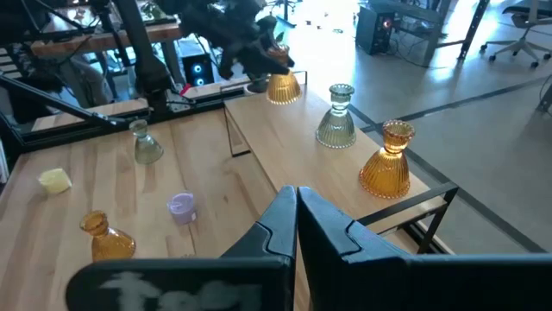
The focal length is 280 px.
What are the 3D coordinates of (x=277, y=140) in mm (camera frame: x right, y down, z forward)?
(7, -26, 477)

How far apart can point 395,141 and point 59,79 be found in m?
1.796

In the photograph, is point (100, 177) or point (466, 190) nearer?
point (100, 177)

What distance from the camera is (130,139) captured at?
2.396 ft

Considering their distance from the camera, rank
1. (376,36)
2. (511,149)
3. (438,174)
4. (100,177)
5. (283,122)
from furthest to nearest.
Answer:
(376,36) > (511,149) > (438,174) > (100,177) > (283,122)

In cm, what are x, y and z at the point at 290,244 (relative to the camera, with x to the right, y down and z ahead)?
(0.4, 2.0, 6.3)

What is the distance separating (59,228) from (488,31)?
485.5 centimetres

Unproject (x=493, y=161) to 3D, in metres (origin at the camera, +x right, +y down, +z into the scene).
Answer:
(1.518, 0.044, 1.899)

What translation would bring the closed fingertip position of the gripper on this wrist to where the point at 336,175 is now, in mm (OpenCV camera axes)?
(82, 11, 296)

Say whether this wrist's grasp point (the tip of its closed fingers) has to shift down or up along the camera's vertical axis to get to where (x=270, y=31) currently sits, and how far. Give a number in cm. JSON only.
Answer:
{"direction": "up", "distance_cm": 23.2}

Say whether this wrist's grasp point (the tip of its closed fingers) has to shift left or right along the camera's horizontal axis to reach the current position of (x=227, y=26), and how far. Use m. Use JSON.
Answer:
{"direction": "left", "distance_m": 0.084}

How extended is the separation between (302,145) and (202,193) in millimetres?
248

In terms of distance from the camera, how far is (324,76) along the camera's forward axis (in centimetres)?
298.4

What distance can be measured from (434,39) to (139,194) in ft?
10.944

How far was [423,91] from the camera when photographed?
2.698 meters

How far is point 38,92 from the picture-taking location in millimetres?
634

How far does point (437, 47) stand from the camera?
10.008ft

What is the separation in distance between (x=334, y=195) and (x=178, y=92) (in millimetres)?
633

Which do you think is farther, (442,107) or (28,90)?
(442,107)

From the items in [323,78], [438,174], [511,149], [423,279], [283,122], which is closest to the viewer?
[423,279]

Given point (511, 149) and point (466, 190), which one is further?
point (511, 149)

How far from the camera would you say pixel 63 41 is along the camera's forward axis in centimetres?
135.9

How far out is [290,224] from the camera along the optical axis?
73 mm

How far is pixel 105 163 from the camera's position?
657 mm

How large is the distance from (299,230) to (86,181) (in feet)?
2.194

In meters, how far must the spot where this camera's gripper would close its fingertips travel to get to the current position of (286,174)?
0.304

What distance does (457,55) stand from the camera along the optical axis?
335.1cm
